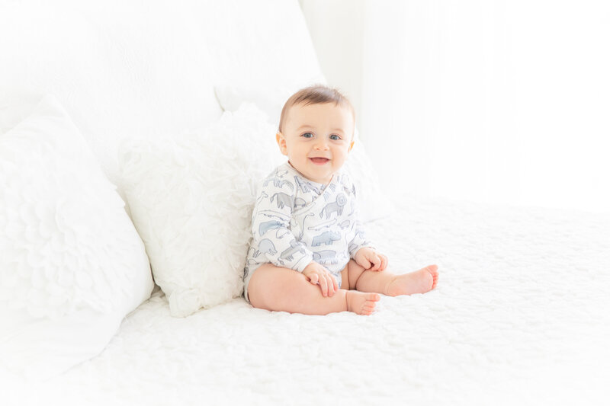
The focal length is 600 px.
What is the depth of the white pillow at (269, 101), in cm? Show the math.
Opposite edges: (214, 92), (325, 84)
True size ≈ 31.1 cm
Apparent size = sqrt((325 - 214)^2 + (92 - 84)^2) = 111 px
Distance = focal length * true size / apparent size = 600 * 31.1 / 111 = 168.1 cm
